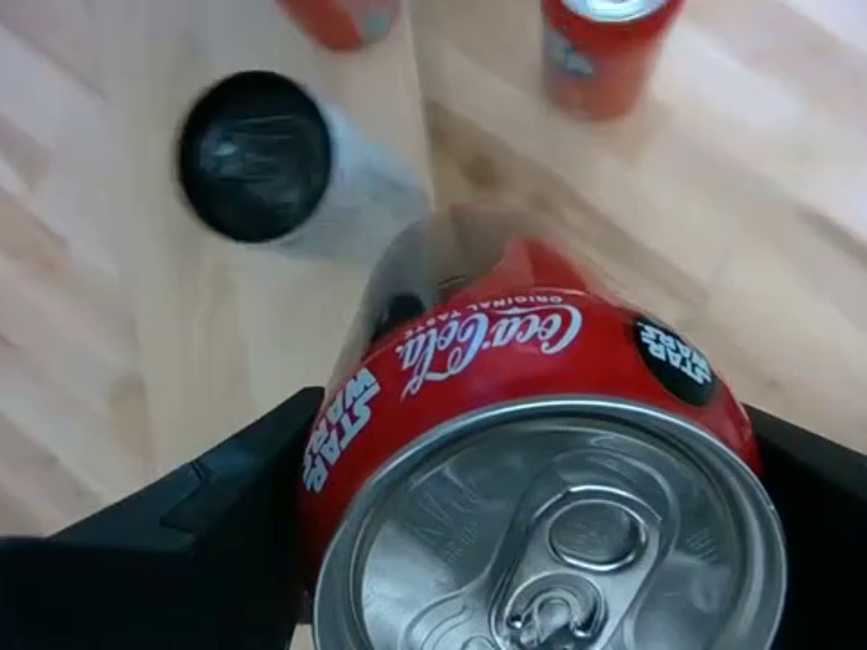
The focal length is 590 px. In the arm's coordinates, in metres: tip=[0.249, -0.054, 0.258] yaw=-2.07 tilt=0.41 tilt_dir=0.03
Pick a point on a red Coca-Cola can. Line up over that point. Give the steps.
Red Coca-Cola can: pixel (530, 488)
Spot straight below the gripper: (530, 421)
Gap right in the picture ≈ 0.004 m
Gap up in the picture ≈ 0.000 m
Picture right, in the arm's axes = (cos(yaw), sin(yaw)) = (cos(-2.07), sin(-2.07)) = (-0.479, -0.878)
Picture up, in the arm's axes = (-sin(yaw), cos(yaw)) = (0.878, -0.479)
Move = gap right × picture right + gap up × picture up = 0.004 × (-0.479, -0.878) + 0.000 × (0.878, -0.479) = (-0.002, -0.004) m
Goal = tip + move = (0.249, -0.054) + (-0.002, -0.004) = (0.247, -0.058) m
Length of the move = √((-0.002)² + (-0.004)²) = 0.004 m
Lined up before the move (within 0.02 m)? 0.004 < 0.02, so yes
